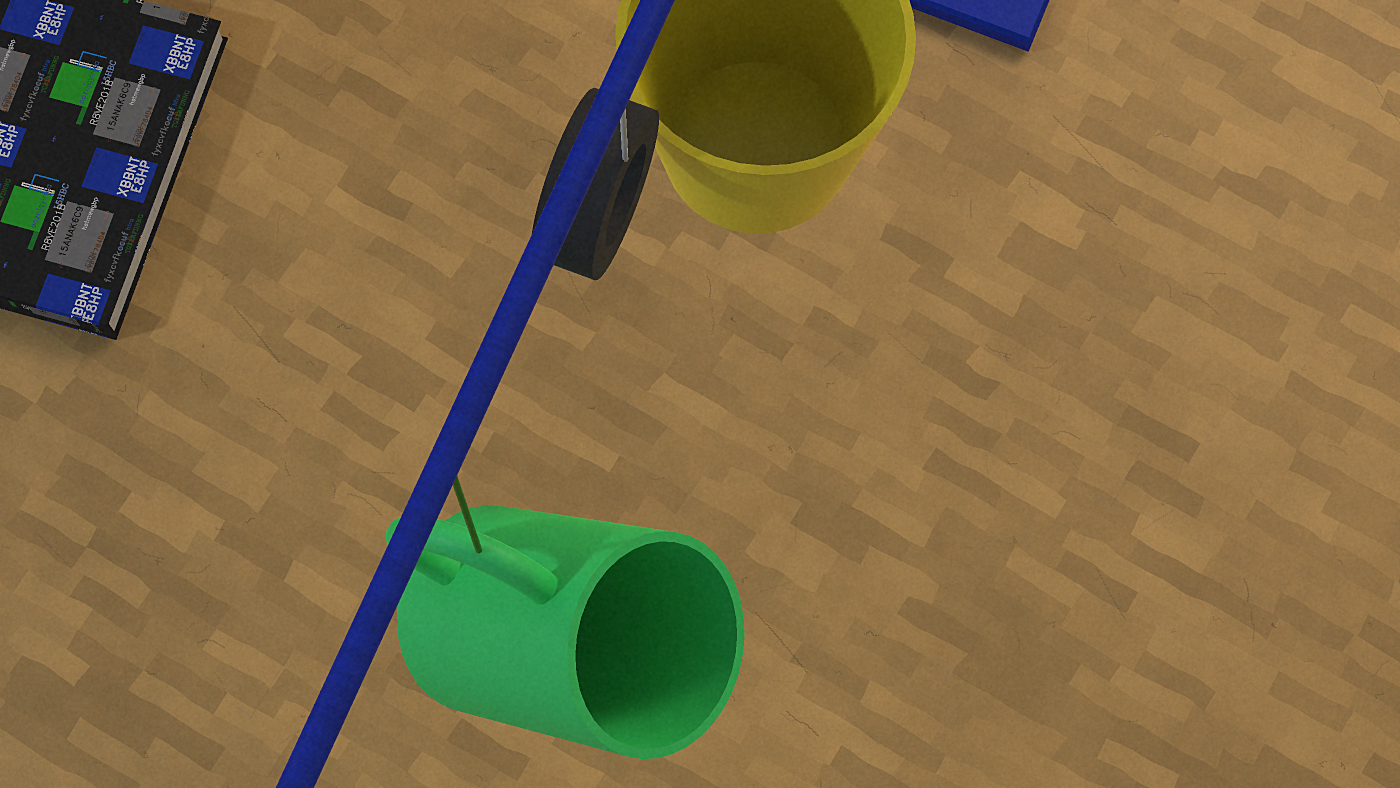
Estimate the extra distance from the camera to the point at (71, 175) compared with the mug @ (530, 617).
38.3 cm.
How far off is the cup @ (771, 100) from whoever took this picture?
80.6 cm.
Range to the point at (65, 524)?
105.5 cm.
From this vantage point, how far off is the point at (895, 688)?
103.6 cm.
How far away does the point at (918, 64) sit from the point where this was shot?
112.3 cm.
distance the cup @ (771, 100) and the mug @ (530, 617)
20.9 cm.
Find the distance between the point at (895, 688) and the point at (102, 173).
42.5 cm.
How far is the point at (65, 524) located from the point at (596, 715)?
39.6 cm.
